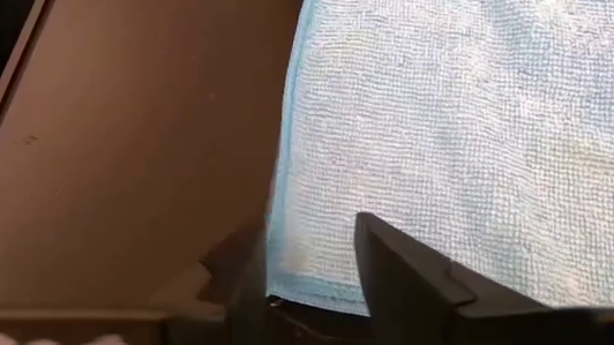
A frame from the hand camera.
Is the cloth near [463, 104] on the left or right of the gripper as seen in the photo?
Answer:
Hmm, right.
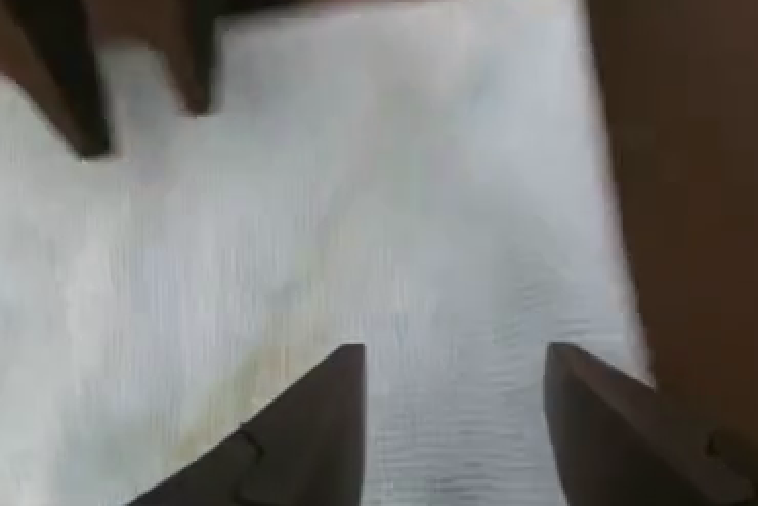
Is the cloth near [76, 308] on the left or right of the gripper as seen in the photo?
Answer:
Hmm, left.
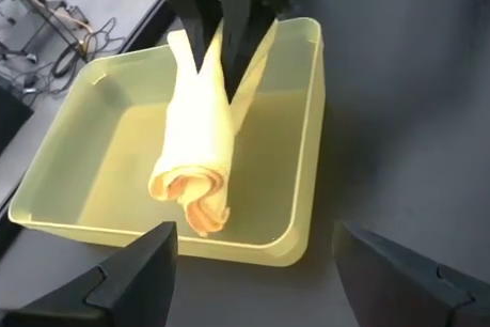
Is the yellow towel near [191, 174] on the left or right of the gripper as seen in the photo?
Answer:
Hmm, left.
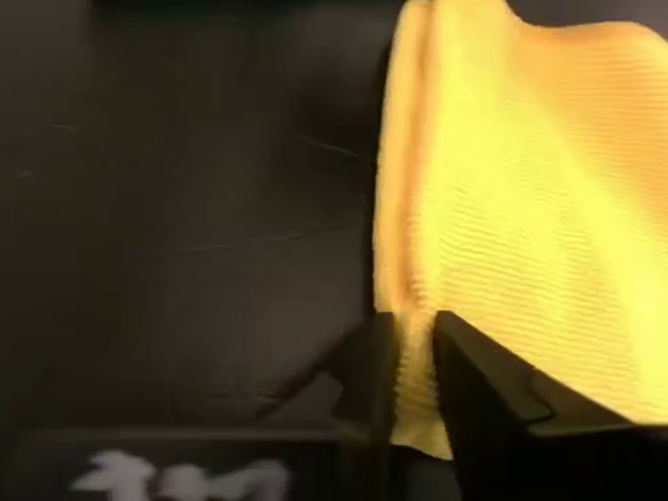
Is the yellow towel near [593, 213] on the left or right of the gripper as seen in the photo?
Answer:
Hmm, right.
